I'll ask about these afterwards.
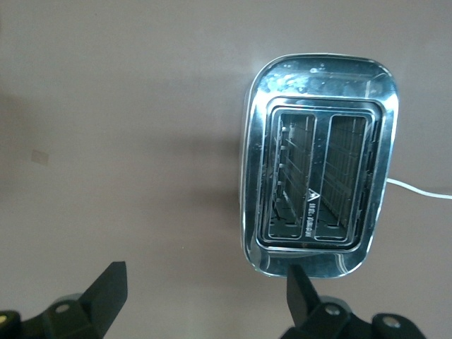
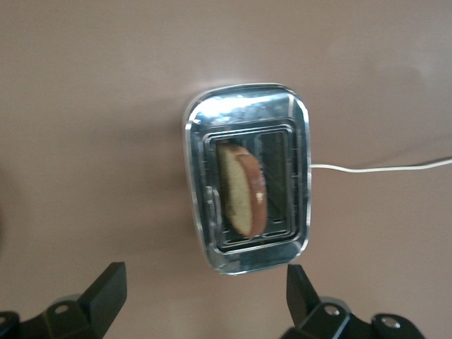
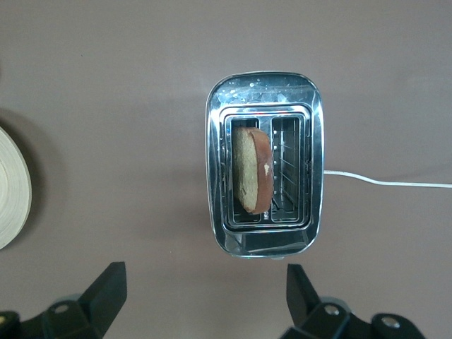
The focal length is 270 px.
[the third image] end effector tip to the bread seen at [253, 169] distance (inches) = 7
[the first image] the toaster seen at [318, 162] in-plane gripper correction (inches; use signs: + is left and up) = (-4, 2)
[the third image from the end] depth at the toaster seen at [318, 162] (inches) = 11
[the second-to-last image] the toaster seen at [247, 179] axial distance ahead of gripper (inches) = 5
